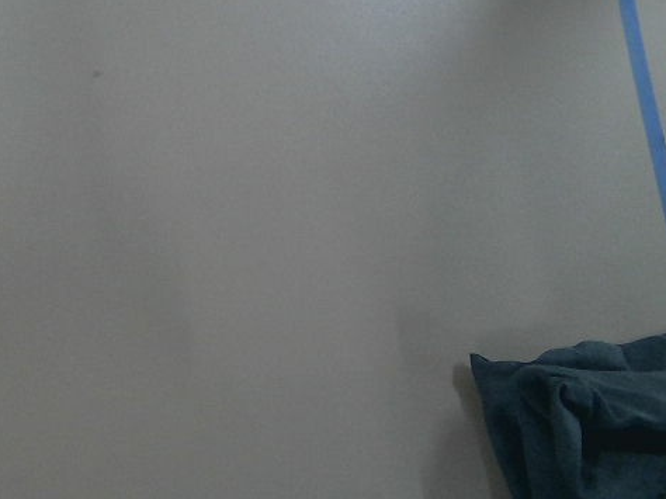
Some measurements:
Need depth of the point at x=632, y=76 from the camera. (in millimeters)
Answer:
From the lens, the point at x=632, y=76 is about 354 mm away.
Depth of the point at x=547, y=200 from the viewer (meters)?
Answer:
The point at x=547, y=200 sits 0.328 m from the camera.
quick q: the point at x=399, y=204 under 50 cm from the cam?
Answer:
Yes
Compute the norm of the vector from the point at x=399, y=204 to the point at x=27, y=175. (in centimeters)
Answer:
A straight line from the point at x=399, y=204 to the point at x=27, y=175 would be 16.8 cm long.
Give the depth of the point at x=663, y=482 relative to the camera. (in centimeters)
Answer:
Measured from the camera, the point at x=663, y=482 is 29.2 cm away.
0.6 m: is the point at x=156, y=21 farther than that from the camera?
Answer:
No
